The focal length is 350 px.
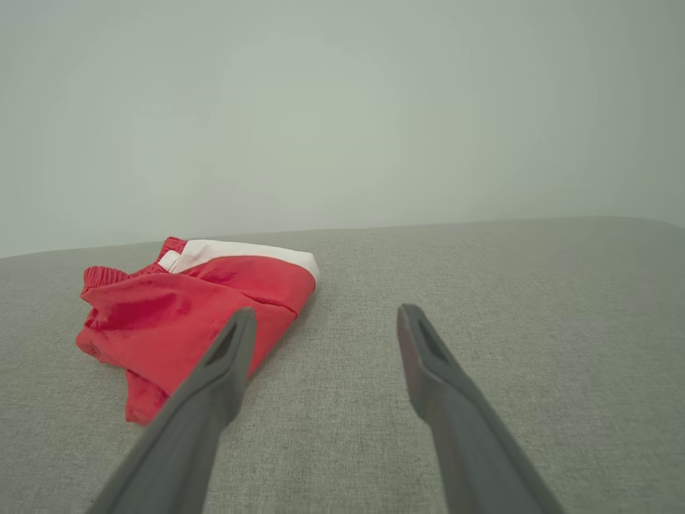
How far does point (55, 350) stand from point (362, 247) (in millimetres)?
308

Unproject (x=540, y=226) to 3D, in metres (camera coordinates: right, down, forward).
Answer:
(0.232, -0.035, 0.427)

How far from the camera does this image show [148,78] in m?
0.57

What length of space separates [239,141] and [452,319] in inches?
19.28

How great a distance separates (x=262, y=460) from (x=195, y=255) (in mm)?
173

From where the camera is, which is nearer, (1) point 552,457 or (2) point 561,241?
(1) point 552,457

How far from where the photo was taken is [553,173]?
1.998 feet

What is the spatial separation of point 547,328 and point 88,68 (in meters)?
0.74

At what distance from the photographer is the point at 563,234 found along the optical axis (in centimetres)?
40.4

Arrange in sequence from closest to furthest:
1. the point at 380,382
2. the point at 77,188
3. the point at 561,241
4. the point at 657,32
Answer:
the point at 380,382, the point at 561,241, the point at 657,32, the point at 77,188

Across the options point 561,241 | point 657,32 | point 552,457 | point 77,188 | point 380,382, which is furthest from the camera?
point 77,188

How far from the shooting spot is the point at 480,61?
1.803 ft

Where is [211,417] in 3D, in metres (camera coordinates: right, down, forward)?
(-0.028, 0.034, 0.070)

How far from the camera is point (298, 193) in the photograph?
641 mm

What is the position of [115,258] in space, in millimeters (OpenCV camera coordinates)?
(-296, 2, 439)

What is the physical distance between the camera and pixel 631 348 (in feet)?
0.80

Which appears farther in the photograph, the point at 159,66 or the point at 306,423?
the point at 159,66

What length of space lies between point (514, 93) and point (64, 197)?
0.82m

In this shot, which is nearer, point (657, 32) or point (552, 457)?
point (552, 457)

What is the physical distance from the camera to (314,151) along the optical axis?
60.9cm

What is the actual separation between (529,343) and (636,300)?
11.5 cm

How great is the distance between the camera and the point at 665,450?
0.18m

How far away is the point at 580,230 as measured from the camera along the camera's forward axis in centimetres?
41.3
